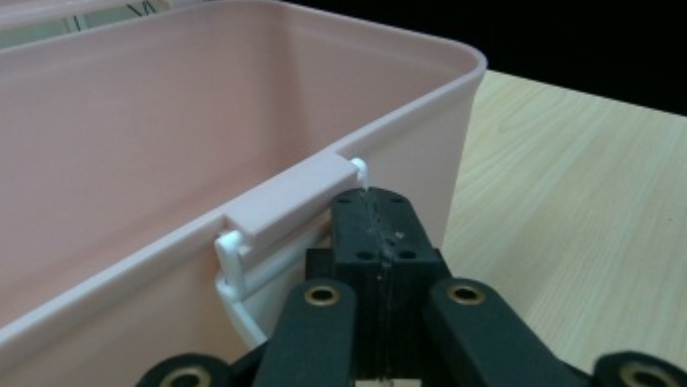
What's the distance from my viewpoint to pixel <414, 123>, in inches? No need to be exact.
approx. 5 in
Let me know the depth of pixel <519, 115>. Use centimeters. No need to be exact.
approx. 41 cm
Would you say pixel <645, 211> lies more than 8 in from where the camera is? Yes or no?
yes
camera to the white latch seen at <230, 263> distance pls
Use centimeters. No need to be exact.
approx. 9 cm
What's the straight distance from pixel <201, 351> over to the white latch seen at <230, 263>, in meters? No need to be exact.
approx. 0.02 m
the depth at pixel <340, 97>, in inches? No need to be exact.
approx. 9 in
